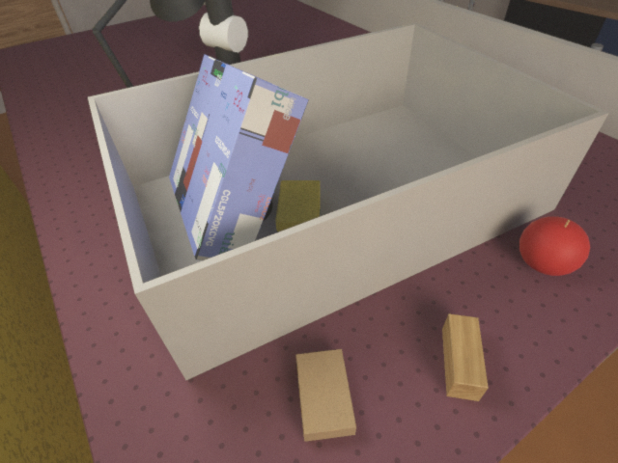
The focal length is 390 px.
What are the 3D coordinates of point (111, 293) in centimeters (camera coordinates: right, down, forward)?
(-27.1, 8.6, 54.0)

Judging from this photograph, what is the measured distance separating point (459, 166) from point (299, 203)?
0.827ft

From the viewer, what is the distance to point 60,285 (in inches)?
21.73

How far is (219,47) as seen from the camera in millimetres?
820

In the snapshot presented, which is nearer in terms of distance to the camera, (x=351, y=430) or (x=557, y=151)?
(x=351, y=430)

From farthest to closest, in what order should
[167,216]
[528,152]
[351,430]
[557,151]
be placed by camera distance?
[167,216] → [557,151] → [528,152] → [351,430]

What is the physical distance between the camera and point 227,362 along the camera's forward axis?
46.5 centimetres

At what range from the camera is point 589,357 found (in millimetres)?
456

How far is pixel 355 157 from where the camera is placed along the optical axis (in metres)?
0.740

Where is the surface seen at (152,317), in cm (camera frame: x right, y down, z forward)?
(-14.3, 7.9, 35.8)

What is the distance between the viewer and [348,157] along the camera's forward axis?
0.741 metres

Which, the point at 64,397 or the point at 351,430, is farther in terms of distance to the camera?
the point at 64,397

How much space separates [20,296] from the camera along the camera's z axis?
3.110 feet

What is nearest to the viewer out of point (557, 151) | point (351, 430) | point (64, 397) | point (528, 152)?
point (351, 430)

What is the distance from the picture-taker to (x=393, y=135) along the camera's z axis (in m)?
0.789

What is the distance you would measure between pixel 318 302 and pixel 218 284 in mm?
147

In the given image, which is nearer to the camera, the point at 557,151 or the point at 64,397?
the point at 557,151

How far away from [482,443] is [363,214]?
26.0cm

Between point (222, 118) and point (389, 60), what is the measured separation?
0.476 metres

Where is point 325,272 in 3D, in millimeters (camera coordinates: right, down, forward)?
(19, 46, 442)

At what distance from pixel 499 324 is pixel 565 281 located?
0.418 feet

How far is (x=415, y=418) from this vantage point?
0.415 m

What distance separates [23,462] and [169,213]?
0.445 metres
